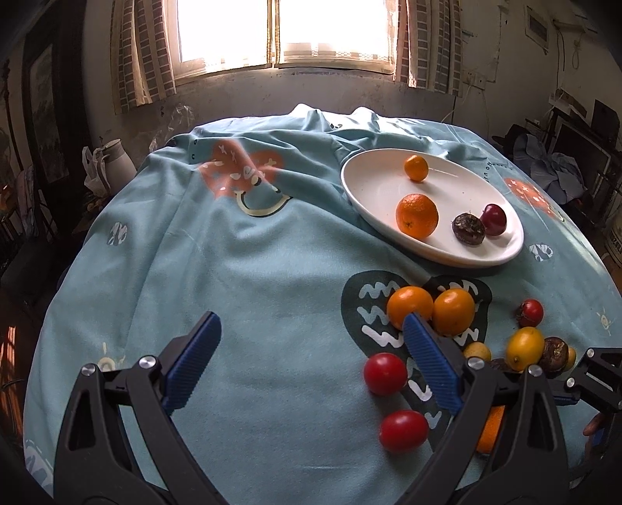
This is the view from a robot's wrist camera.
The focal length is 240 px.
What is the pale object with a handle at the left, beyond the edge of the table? A white jug.
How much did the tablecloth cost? The photo can't show that.
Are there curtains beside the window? Yes, on both sides.
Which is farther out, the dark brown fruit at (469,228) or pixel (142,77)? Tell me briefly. Depth comparison of the dark brown fruit at (469,228) and pixel (142,77): the farther is pixel (142,77).
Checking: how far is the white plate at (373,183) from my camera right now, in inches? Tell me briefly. The white plate at (373,183) has a depth from the camera of 12.4 in.
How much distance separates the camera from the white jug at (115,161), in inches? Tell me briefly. Looking through the camera, the white jug at (115,161) is about 23.9 in away.
